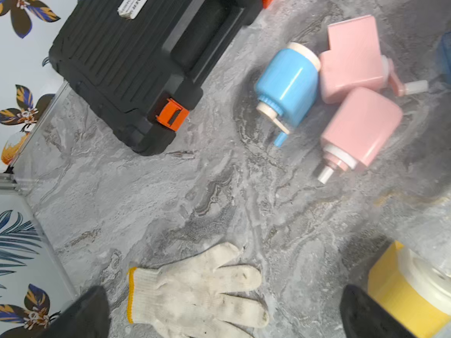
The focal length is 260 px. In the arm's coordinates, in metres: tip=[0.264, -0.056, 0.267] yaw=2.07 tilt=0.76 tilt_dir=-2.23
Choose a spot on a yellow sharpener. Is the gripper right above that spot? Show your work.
Yellow sharpener: pixel (415, 292)
Spot straight below the gripper: (300, 240)
Offset right in the image ≈ 0.099 m
Offset up in the image ≈ -0.031 m
Image right, in the arm's axes = (cos(yaw), sin(yaw)) = (cos(2.07), sin(2.07)) = (-0.479, 0.878)
Image up, in the arm's axes = (-sin(yaw), cos(yaw)) = (-0.878, -0.479)
Move = offset right * image right + offset up * image up = 0.099 * (-0.479, 0.878) + (-0.031) * (-0.878, -0.479) = (-0.020, 0.102) m
Target = tip + move = (0.264, -0.056) + (-0.020, 0.102) = (0.244, 0.046) m
Distance to move = sqrt((-0.020)^2 + 0.102^2) = 0.104 m
Lined up (within 0.02 m)? 0.104 >= 0.02, so no
